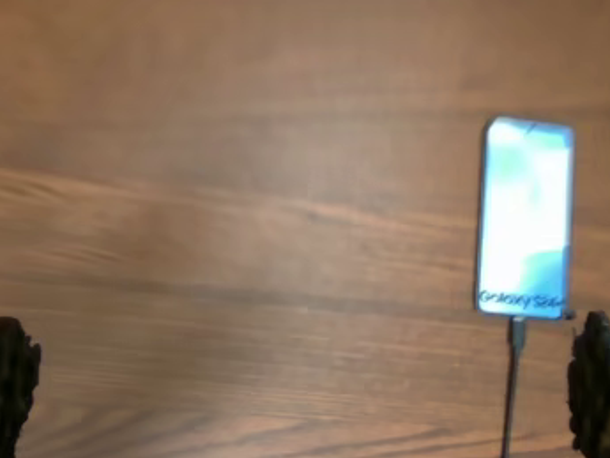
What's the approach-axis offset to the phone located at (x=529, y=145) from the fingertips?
Approx. 14.5 in.
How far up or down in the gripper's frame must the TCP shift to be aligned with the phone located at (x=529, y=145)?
Move the gripper 5.5 in down.
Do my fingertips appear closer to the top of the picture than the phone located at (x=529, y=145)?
No.
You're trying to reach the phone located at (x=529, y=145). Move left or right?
Hmm, right.
